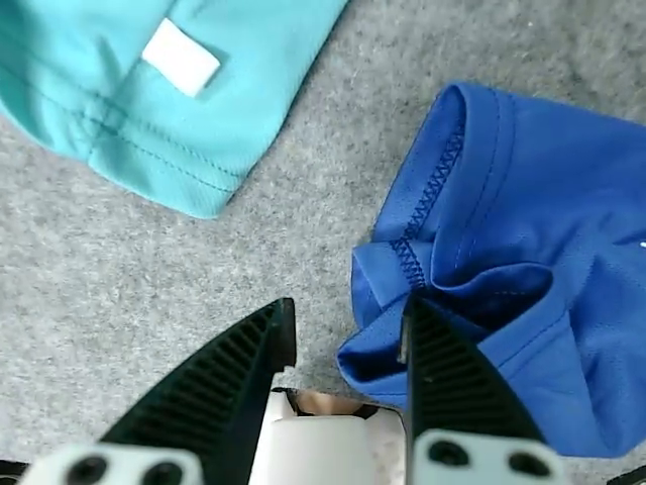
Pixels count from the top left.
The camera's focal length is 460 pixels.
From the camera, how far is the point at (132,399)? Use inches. 8.7 inches
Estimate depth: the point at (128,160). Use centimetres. 13.3 centimetres
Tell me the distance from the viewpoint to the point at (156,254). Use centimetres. 17.8 centimetres
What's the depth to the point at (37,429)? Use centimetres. 23.1 centimetres
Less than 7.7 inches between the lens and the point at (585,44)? yep
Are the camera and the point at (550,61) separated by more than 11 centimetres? yep
